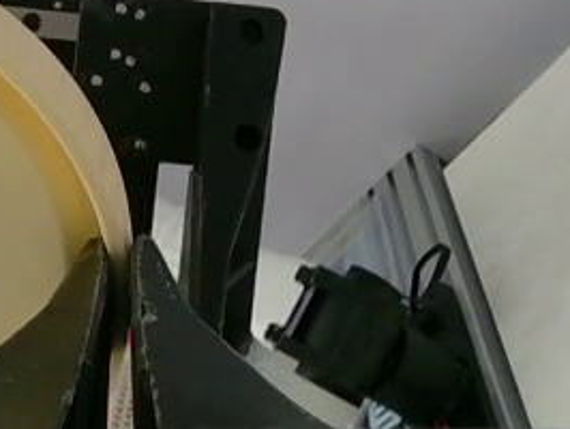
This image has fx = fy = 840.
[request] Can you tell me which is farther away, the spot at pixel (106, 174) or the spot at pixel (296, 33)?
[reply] spot at pixel (296, 33)
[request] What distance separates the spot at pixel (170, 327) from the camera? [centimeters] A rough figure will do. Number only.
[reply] 10
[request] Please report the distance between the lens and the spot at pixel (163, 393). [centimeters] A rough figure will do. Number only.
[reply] 8
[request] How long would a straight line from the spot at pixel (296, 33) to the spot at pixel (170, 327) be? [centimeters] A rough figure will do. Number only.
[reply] 75
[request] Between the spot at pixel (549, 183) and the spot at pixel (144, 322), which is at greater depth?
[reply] spot at pixel (549, 183)
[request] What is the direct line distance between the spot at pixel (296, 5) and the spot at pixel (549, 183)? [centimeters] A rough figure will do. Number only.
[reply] 28
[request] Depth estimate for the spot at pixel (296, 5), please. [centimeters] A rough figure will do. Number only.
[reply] 81
